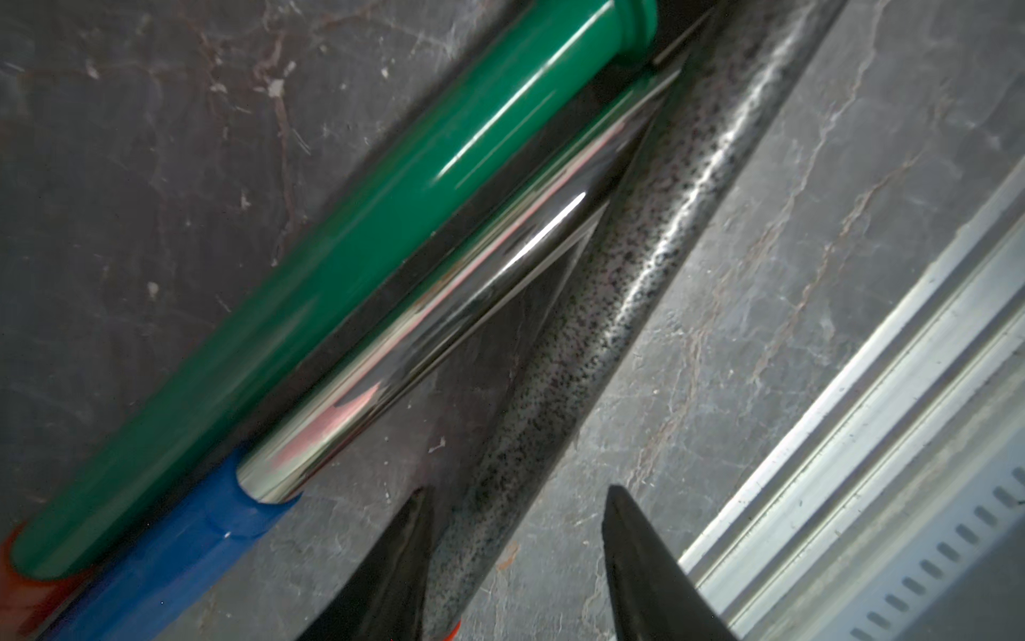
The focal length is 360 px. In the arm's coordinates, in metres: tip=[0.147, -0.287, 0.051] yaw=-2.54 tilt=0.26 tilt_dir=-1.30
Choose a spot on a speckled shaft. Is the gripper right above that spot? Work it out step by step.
Speckled shaft: at (763, 36)
Spot straight below the gripper: (514, 505)
Error right in the image ~ 0.048 m
Error up in the image ~ 0.103 m
Image right, in the arm's axes = (cos(yaw), sin(yaw)) = (cos(-2.54), sin(-2.54)) = (-0.824, -0.566)
Image up, in the arm's axes = (-sin(yaw), cos(yaw)) = (0.566, -0.824)
Move = error right * image right + error up * image up = 0.048 * (-0.824, -0.566) + 0.103 * (0.566, -0.824) = (0.019, -0.112) m
Target = tip + move = (0.147, -0.287) + (0.019, -0.112) = (0.166, -0.399) m
Distance to move = sqrt(0.019**2 + (-0.112)**2) = 0.114 m
Lined up (within 0.02 m)? 0.114 >= 0.02, so no
